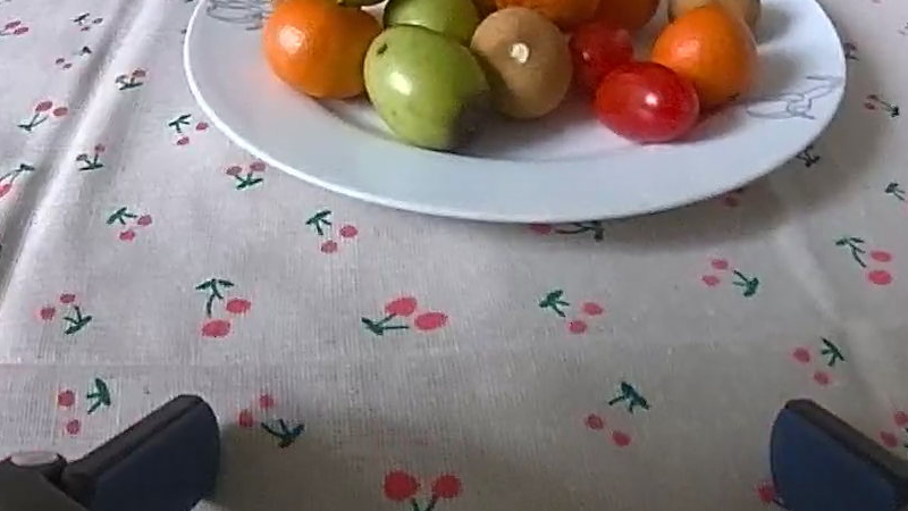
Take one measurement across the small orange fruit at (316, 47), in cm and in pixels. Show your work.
Actual size ~ 2.6 cm
Endpoints: (302, 92), (332, 0)
Size in the image = sqrt((332 - 302)**2 + (92 - 0)**2) = 97 px
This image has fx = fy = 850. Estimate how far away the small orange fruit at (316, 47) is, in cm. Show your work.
Depth = focal length * actual size / size in the image = 850 * 2.6 / 97 = 22.8 cm
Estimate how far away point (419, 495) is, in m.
0.146
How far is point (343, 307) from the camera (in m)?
0.183
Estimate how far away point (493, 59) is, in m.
0.217
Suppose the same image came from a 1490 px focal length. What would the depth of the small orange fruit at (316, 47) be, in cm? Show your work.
Depth = focal length * actual size / size in the image = 1490 * 2.6 / 97 = 39.9 cm
